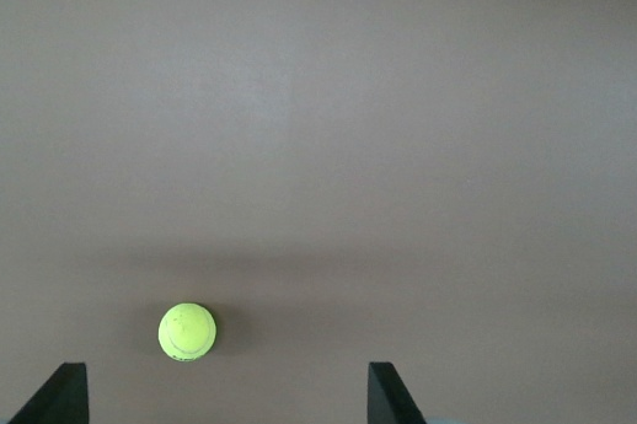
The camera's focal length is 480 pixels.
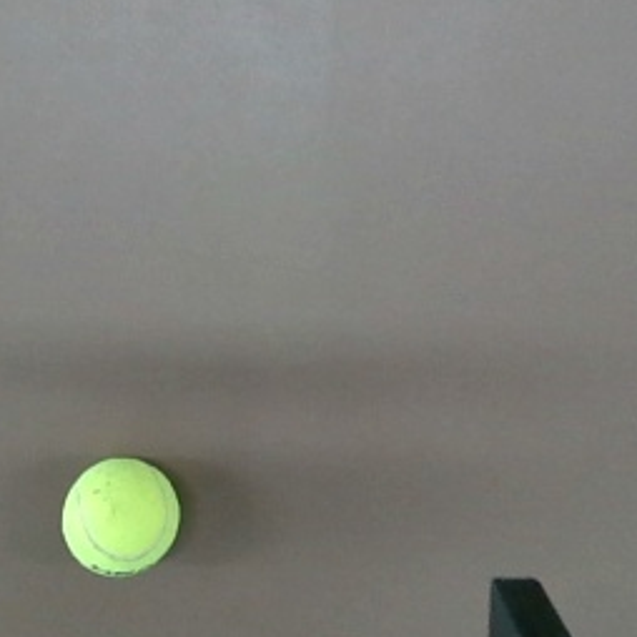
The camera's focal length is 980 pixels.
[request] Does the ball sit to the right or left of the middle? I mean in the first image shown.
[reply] left
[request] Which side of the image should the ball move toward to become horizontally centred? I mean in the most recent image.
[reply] right
